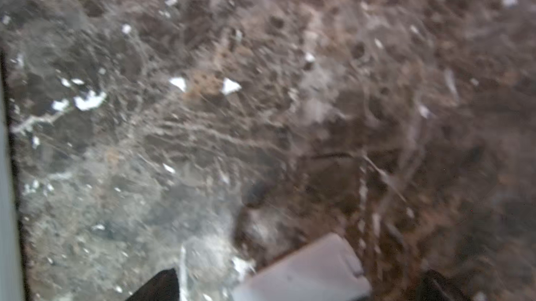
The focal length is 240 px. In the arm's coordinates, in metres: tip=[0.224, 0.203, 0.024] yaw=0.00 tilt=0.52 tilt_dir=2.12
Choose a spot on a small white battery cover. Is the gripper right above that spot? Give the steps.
Small white battery cover: pixel (309, 283)
Spot straight below the gripper: (302, 265)
Offset right in the image ≈ 0.003 m
Offset up in the image ≈ -0.008 m
Image right, in the arm's axes = (cos(yaw), sin(yaw)) = (cos(0.00), sin(0.00)) = (1.000, 0.000)
Image up, in the arm's axes = (-sin(yaw), cos(yaw)) = (0.000, 1.000)
Move = offset right × image right + offset up × image up = 0.003 × (1.000, 0.000) + (-0.008) × (0.000, 1.000) = (0.003, -0.008) m
New position = tip + move = (0.224, 0.203) + (0.003, -0.008) = (0.227, 0.195) m
Distance to move = √(0.003² + (-0.008)²) = 0.009 m
Lined up (within 0.02 m)? 0.009 < 0.02, so yes
